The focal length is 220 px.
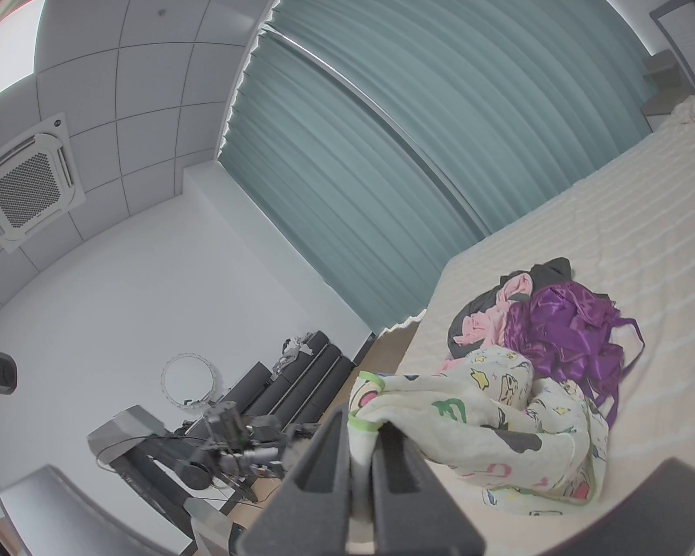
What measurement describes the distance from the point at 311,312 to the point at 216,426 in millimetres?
1963

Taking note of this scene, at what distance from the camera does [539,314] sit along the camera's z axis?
0.365 m

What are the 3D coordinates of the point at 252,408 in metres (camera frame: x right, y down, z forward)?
(-0.754, 1.014, 1.519)

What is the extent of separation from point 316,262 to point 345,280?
364 millimetres

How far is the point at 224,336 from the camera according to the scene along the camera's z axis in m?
1.964

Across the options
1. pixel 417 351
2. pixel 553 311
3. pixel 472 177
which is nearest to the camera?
pixel 553 311

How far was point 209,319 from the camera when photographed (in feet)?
6.412

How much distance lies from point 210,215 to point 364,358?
2.272 metres

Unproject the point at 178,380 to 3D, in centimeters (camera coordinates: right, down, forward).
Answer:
(-147.0, 86.6, 154.3)

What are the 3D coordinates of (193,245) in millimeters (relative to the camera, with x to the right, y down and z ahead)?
(-1682, -370, 2171)

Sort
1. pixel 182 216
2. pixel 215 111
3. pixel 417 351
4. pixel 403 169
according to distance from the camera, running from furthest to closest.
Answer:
pixel 182 216 > pixel 215 111 > pixel 403 169 > pixel 417 351

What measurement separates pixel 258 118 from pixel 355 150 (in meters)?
1.091

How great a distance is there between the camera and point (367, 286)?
220.8 cm

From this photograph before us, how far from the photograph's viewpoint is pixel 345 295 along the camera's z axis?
2.416 metres

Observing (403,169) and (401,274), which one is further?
(401,274)

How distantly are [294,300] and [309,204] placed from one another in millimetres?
922

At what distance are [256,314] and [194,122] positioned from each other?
2.070 metres

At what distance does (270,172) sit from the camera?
6.741ft

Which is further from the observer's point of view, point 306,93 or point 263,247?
point 263,247

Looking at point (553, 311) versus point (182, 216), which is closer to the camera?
point (553, 311)

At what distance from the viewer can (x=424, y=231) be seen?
161.7 cm

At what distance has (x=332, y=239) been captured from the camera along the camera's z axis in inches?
83.09

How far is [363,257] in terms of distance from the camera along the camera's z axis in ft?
6.729
